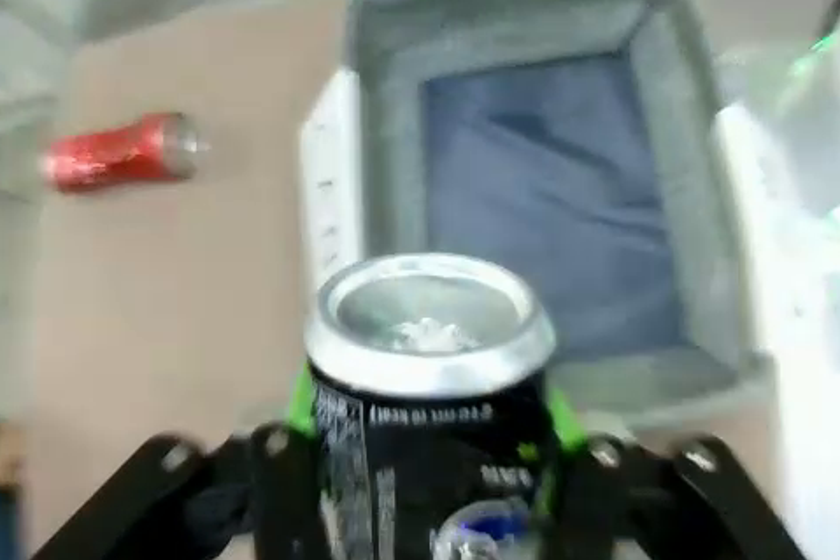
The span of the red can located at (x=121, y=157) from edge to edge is 5 cm.
